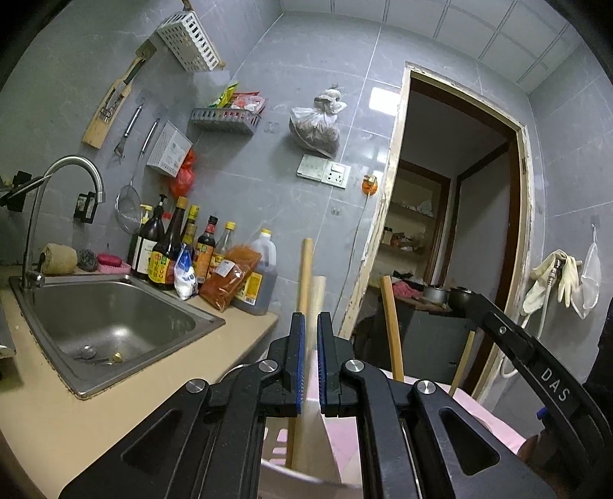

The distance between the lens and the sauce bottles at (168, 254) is 56 cm.
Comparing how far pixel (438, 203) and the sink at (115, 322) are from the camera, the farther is pixel (438, 203).
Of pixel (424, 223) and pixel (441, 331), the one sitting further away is pixel (424, 223).
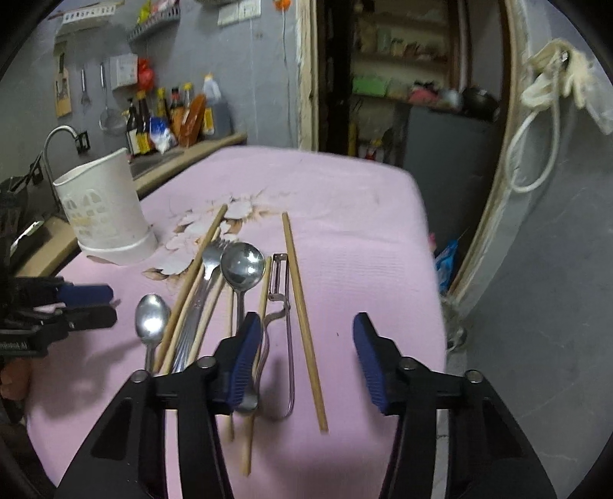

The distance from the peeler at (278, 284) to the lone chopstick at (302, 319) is 5 cm.
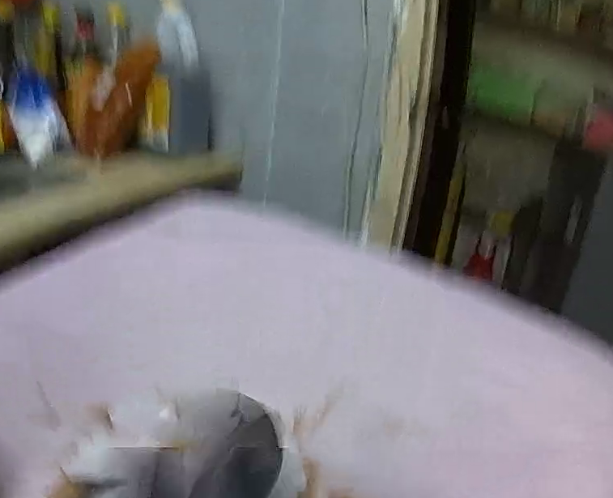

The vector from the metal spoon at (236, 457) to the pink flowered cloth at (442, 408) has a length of 13 cm.
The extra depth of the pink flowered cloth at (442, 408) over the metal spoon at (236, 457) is 6 cm.
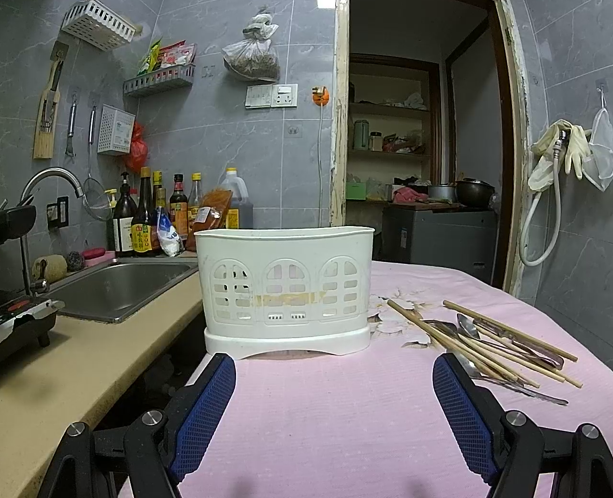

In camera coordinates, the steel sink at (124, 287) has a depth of 72 cm.
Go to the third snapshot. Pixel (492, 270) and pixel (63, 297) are 152 cm apart.
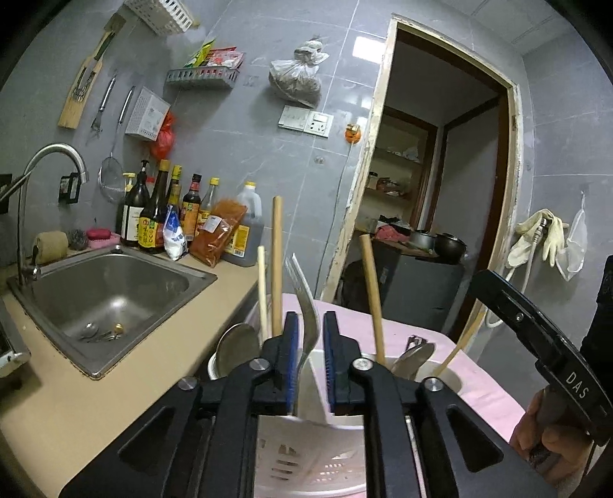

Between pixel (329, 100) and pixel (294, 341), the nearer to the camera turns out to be pixel (294, 341).
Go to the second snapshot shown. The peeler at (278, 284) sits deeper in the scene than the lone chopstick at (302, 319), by 3 cm.
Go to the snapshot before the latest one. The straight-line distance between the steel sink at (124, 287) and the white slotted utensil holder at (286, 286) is 67 cm.
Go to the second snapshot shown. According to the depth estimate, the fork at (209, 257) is 23 cm from the camera.
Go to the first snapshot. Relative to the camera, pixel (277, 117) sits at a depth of 78 cm.
